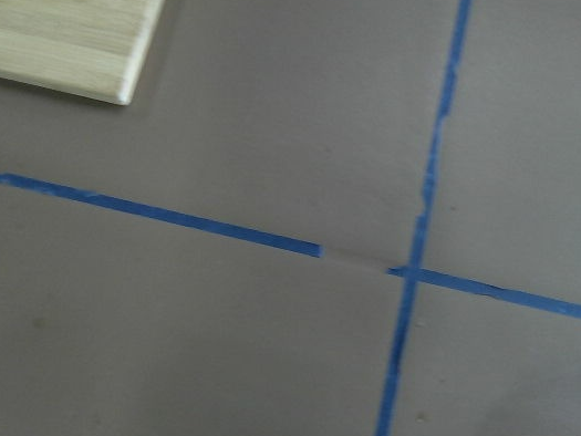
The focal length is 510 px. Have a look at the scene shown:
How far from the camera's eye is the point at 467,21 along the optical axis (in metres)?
0.433

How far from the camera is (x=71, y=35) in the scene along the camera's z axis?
43.4cm

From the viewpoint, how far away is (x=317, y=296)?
39.0cm

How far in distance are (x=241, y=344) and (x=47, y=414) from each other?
0.153m

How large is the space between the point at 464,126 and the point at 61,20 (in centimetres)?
34.5

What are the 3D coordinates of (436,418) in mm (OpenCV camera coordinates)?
(106, 146, 364)

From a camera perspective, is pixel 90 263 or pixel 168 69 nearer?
pixel 90 263

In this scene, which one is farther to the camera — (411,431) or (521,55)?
(521,55)

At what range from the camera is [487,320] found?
0.377m

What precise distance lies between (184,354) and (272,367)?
68mm

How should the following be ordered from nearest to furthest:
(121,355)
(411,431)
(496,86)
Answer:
(411,431) < (121,355) < (496,86)

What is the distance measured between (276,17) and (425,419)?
1.140 feet

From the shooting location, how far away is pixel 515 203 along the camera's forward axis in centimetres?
39.5

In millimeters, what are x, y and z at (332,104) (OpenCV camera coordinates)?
(35, -94, 424)

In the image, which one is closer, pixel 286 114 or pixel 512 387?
pixel 512 387

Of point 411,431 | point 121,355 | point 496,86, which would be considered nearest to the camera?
point 411,431

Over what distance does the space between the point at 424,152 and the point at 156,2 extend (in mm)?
258

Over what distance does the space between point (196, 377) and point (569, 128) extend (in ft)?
1.156

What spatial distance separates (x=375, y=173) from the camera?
1.339ft

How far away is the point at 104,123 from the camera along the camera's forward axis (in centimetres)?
43.3

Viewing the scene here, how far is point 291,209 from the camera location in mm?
406

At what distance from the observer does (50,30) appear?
43.7cm

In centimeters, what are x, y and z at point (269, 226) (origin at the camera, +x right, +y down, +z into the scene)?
(-1.6, 0.7, 40.4)
